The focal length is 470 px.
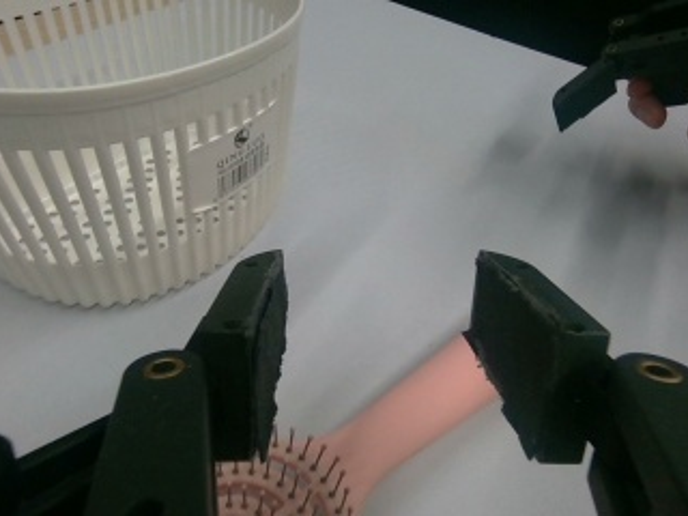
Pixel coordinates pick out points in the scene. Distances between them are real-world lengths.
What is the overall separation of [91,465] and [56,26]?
0.771ft

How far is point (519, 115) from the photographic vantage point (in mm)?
369

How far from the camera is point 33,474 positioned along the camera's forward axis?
0.058 meters

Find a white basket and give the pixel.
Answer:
(87, 151)

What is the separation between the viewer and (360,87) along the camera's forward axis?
0.363 metres

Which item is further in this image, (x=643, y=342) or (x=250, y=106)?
(x=643, y=342)

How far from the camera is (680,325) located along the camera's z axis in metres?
0.240

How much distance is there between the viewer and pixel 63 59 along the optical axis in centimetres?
22.8

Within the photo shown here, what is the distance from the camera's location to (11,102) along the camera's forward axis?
119 millimetres

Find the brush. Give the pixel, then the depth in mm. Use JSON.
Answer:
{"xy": [390, 422], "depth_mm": 159}

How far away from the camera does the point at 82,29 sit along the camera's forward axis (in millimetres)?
233

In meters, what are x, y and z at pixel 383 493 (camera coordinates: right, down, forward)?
(0.014, 0.083, 0.163)

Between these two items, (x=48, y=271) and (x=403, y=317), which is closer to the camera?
(x=48, y=271)

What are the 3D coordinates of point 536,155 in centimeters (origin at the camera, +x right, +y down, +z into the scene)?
(13.6, -7.2, 33.1)

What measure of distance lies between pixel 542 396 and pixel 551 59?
47.3cm

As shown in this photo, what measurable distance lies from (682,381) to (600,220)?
25.8 centimetres

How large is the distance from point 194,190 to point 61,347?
0.273ft

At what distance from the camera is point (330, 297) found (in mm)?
219

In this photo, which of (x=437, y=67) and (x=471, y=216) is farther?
(x=437, y=67)
